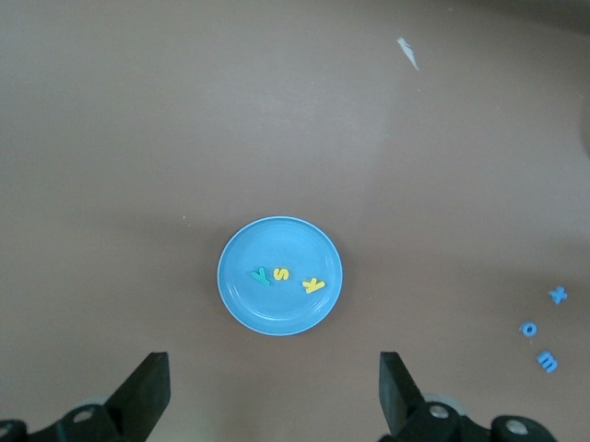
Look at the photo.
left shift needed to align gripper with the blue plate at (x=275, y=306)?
yes
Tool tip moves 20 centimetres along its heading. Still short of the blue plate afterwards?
yes
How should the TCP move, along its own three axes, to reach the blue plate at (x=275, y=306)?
2.8 centimetres left, then 11.0 centimetres down, then 42.2 centimetres forward
